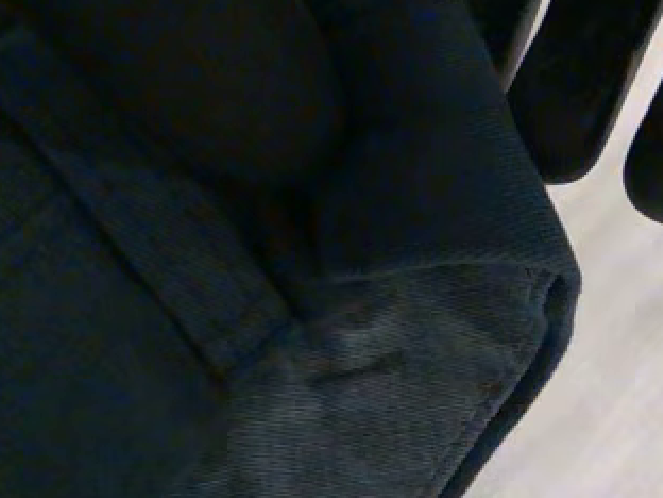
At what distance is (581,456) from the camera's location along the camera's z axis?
0.498m

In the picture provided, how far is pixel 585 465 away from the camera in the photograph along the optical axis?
49.6cm

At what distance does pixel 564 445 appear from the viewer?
502 mm

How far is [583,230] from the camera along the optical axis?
0.517 metres
